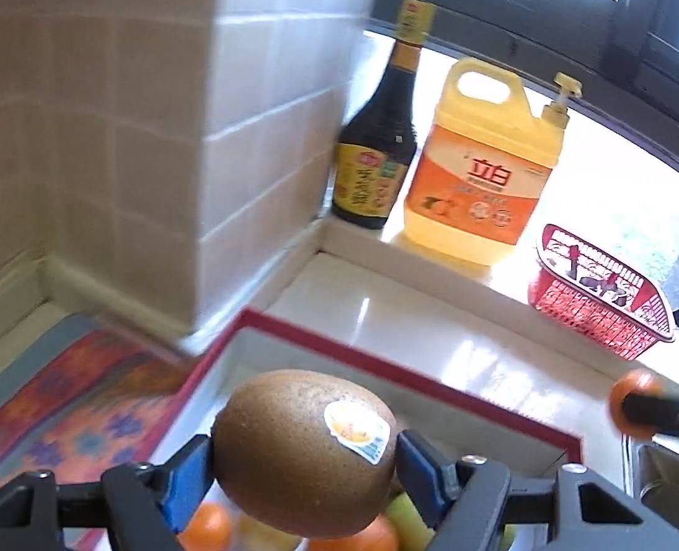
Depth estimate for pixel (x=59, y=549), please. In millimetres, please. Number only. 53
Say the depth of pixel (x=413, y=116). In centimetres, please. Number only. 49.0
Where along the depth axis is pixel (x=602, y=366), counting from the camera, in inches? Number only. 20.1
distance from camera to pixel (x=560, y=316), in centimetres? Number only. 49.3
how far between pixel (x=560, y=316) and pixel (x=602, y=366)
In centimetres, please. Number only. 10.2
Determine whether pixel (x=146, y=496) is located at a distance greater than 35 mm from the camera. yep
